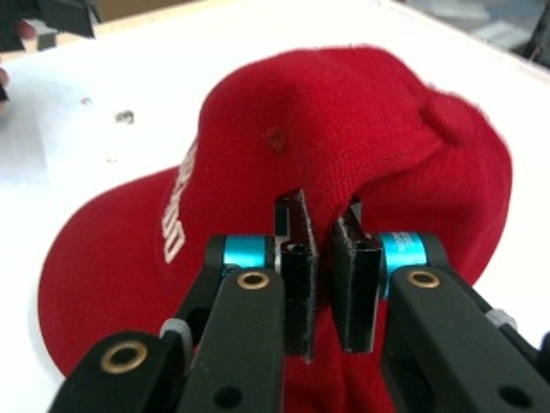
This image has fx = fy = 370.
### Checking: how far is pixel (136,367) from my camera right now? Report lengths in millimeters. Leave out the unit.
49

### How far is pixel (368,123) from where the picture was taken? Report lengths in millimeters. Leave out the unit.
90

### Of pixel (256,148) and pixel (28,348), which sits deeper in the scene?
pixel (28,348)

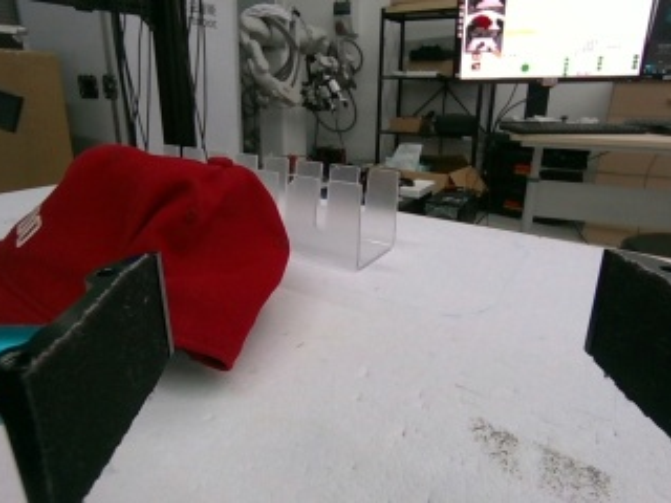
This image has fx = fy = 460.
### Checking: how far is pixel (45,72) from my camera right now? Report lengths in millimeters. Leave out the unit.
1793

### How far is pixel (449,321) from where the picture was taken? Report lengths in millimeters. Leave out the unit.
277

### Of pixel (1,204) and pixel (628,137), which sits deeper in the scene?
pixel (628,137)

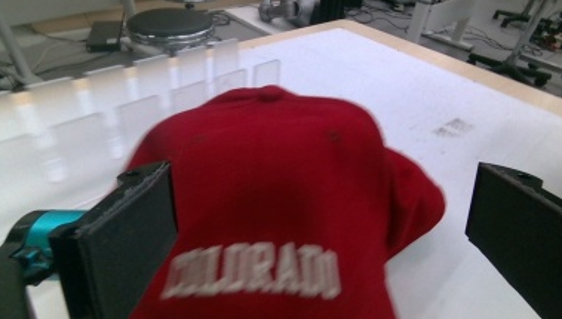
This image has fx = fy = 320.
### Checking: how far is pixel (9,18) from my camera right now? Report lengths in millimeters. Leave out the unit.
1421

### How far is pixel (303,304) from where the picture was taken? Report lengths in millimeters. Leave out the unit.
135

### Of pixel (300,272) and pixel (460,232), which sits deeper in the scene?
pixel (460,232)

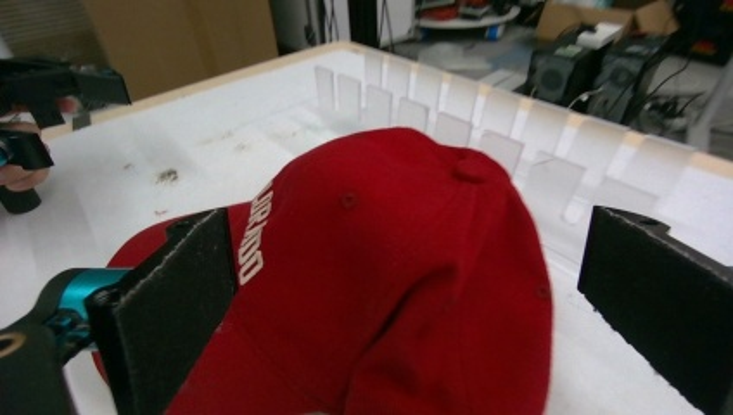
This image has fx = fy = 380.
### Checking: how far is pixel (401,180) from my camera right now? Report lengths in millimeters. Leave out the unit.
163

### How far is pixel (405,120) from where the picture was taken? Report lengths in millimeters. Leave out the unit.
305

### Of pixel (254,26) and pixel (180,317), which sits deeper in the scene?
pixel (254,26)

